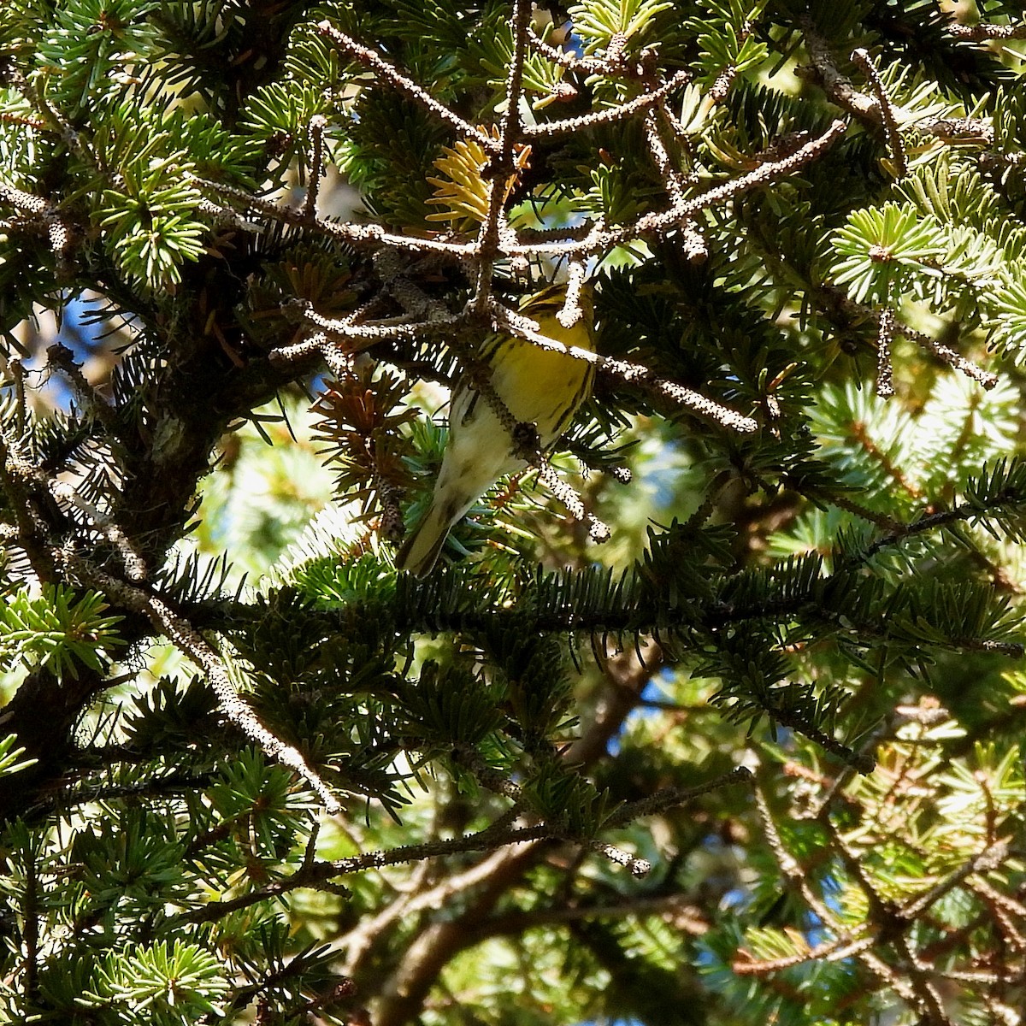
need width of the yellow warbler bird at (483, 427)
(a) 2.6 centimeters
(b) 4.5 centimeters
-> (b)
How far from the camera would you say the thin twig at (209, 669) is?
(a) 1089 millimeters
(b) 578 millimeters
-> (b)
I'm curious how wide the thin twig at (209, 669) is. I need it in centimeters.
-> 0.7 centimeters
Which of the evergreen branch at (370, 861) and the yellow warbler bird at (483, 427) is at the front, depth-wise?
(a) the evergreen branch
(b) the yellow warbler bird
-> (a)
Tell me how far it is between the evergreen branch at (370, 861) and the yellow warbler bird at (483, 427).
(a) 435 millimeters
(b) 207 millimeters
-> (b)
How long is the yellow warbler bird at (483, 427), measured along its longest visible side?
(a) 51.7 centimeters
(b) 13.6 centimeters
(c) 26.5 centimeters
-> (b)
